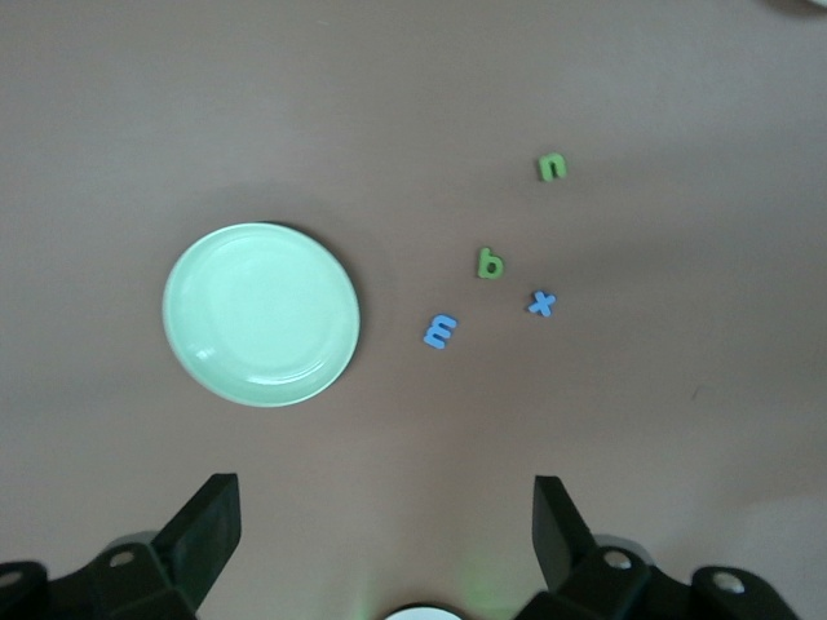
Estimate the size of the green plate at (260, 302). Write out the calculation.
Real span ≈ 20.0 cm
Edge pixels: (163, 315), (358, 315)
Apparent span = 358 - 163 = 195 px
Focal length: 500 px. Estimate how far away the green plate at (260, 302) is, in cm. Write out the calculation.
Depth = focal length × real span / apparent span = 500 × 20.0 / 195 = 51.3 cm
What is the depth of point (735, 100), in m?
0.495
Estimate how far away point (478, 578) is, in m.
0.659
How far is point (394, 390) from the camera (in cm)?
57.4
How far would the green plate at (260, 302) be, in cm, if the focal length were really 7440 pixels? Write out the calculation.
Depth = focal length × real span / apparent span = 7440 × 20.0 / 195 = 763.1 cm
